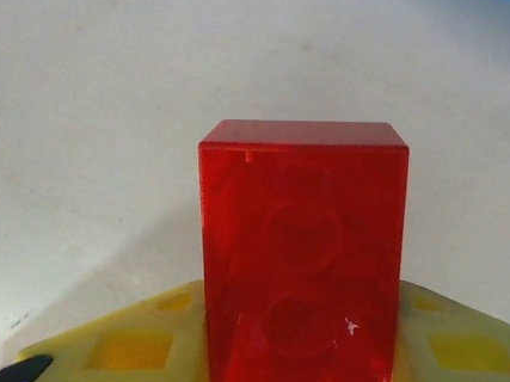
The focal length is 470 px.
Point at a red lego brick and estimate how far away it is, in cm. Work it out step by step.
Pixel: (303, 198)
Edges: (204, 272), (399, 272)
Size in pixels = 399 - 204 = 195 px
Physical size ≈ 2.9 cm
Depth = focal length × physical size / size in pixels = 470 × 2.9 / 195 = 7.0 cm
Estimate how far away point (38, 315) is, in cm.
14.9
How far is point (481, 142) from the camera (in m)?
0.14
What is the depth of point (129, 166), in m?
0.14
